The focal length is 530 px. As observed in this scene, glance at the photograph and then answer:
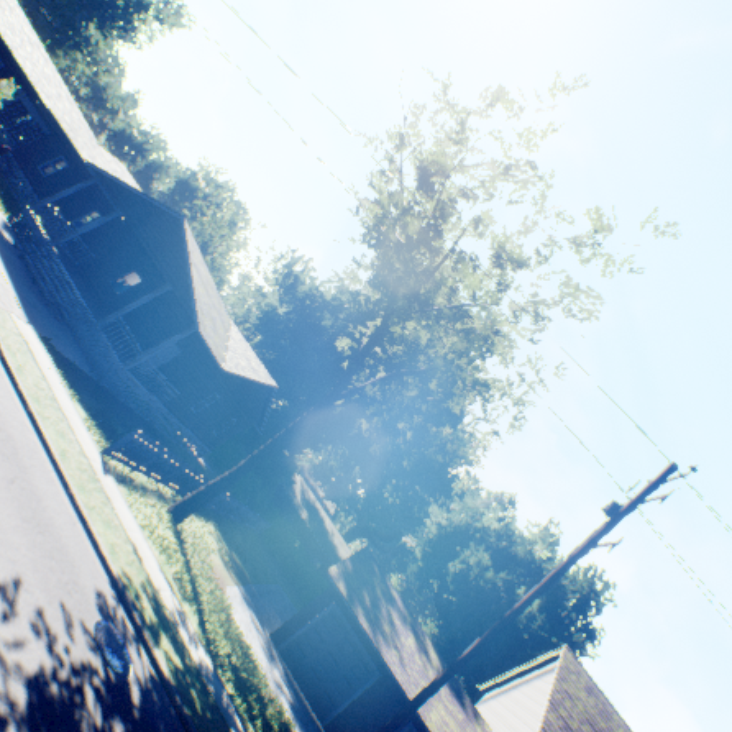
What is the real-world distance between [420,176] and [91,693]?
1847 centimetres

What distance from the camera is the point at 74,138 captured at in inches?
1268

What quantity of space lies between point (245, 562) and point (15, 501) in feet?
68.5

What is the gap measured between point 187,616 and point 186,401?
15303 mm

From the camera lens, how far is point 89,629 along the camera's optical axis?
30.8 ft

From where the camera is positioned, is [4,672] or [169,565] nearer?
[4,672]

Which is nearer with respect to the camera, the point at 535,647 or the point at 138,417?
the point at 138,417

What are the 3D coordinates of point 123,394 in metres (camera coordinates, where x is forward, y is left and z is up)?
(23.97, 10.84, -1.22)

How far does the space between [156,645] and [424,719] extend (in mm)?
14339

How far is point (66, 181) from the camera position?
31.9 meters

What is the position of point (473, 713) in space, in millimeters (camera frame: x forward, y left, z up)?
(26070, -5227, -16670)

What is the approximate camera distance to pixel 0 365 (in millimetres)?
12951

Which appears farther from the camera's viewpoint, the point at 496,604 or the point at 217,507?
the point at 496,604

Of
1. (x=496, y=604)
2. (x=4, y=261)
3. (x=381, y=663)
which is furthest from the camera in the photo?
(x=496, y=604)

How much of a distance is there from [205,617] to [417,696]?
7652 mm

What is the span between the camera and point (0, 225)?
22.7 m

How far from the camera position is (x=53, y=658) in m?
7.90

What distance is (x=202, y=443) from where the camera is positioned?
112 ft

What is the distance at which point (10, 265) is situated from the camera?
20.0 metres

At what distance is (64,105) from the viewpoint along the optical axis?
4290cm

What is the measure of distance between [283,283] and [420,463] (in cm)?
2320

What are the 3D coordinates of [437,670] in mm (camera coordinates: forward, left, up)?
(25869, -3464, -14531)

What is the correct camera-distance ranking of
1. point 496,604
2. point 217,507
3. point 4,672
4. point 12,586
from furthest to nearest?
point 496,604, point 217,507, point 12,586, point 4,672
